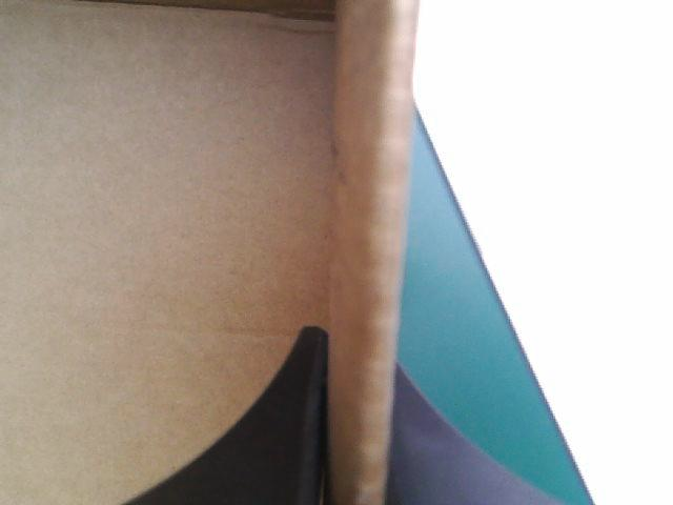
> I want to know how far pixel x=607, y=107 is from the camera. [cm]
Approx. 19.0 centimetres
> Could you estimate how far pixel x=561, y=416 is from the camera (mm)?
Approx. 200 millimetres
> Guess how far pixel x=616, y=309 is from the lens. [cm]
Approx. 19.8 centimetres
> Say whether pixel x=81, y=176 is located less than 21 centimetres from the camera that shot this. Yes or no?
Yes
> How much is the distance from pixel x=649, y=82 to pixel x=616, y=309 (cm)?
Approx. 8.4 centimetres
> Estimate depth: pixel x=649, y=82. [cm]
Approx. 19.0 centimetres
